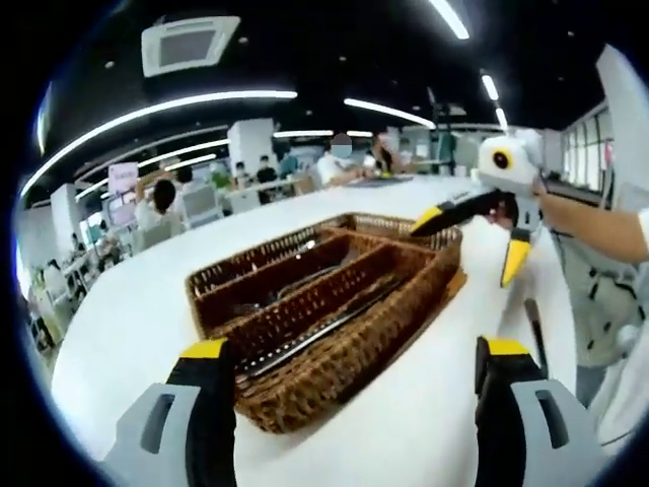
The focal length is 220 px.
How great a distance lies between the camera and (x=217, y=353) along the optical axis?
0.268 ft

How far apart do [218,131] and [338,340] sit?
5.024 meters

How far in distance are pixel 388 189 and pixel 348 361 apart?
1021 millimetres

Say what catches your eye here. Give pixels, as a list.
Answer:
- white table [143,304]

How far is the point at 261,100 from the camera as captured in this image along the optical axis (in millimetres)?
3159

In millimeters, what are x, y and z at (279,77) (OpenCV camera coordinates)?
(-1048, -2750, 2497)

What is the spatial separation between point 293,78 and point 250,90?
74.0 cm

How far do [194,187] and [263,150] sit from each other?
2387 millimetres

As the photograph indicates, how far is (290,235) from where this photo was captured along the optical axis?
0.373 metres

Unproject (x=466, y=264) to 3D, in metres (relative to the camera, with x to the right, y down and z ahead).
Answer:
(0.194, 0.023, 0.303)

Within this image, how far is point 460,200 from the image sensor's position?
0.236 meters

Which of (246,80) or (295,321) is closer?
(295,321)

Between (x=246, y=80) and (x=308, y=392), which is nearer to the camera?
(x=308, y=392)

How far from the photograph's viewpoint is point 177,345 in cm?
18.8

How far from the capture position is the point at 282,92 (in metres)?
2.955

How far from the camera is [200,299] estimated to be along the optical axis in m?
0.201

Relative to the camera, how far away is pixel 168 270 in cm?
40.9

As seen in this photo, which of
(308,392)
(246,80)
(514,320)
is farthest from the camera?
(246,80)
